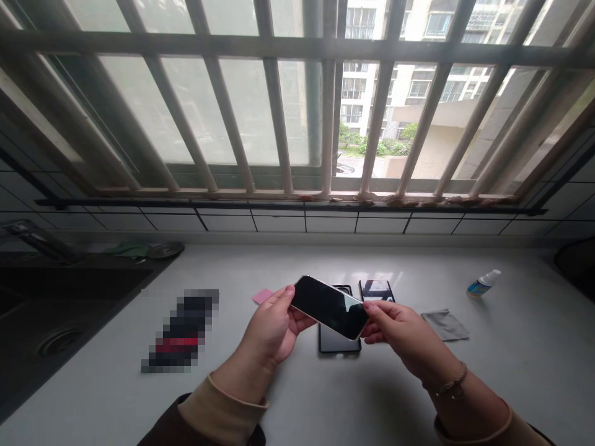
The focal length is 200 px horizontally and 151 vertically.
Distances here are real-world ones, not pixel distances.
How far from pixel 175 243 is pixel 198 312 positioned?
13.00 inches

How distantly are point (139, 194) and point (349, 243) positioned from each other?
0.600 m

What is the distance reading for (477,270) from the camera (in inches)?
19.00

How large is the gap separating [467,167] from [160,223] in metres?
1.206

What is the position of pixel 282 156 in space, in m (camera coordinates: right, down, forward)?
(-0.029, -0.206, 0.472)

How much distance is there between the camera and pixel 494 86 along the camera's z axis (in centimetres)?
31.2

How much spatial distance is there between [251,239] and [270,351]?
415mm

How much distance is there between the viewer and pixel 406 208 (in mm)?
509

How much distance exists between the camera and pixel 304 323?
1.117 ft

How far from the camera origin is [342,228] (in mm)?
1069

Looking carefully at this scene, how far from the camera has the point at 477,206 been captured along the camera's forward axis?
1.559 feet

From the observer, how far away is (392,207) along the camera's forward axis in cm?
51.2

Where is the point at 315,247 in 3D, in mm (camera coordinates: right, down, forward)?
(61, 103, 610)

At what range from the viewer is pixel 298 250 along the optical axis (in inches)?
24.59

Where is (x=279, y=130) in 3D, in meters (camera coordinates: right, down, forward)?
(-0.034, -0.259, 0.432)

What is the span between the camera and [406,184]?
471 millimetres
